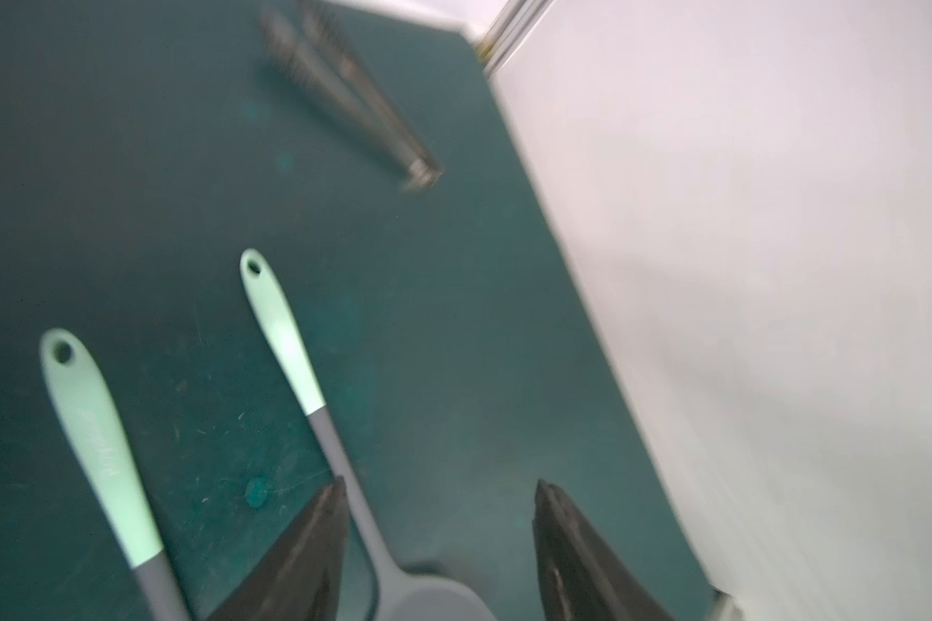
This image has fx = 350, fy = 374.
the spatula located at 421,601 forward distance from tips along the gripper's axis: 0.06 m
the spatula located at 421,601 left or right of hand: left
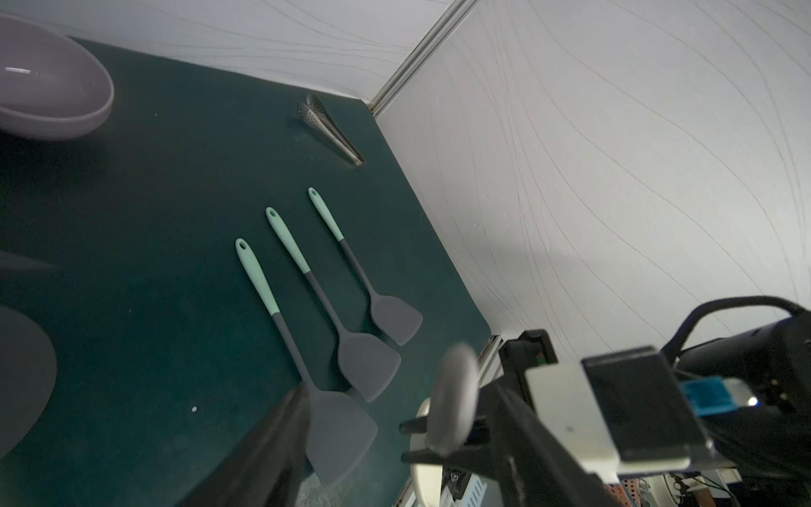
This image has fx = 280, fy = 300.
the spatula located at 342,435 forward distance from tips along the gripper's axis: 0.16 m
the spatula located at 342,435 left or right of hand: left
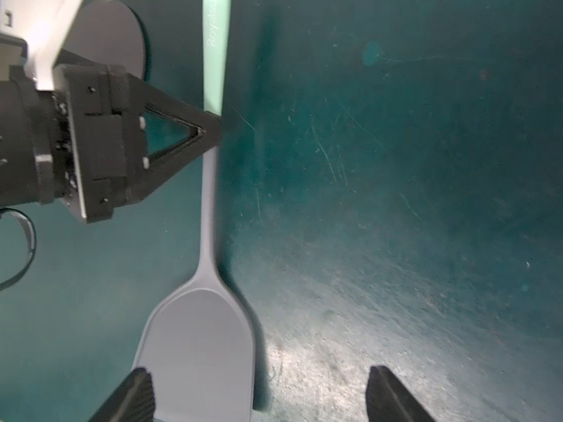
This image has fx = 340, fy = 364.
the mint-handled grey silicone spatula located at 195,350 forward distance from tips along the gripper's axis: 0.12 m
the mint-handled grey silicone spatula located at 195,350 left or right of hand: left
